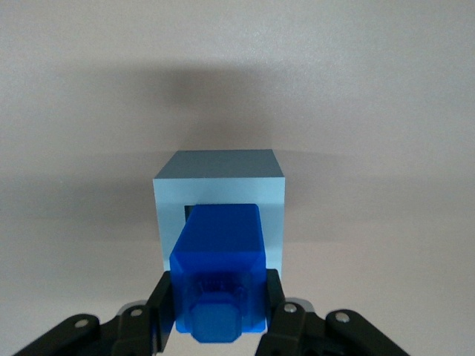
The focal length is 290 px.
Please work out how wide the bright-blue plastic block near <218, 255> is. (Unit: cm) 4.5 cm, roughly.
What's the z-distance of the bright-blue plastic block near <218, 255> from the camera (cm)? About 13.7 cm from the camera.
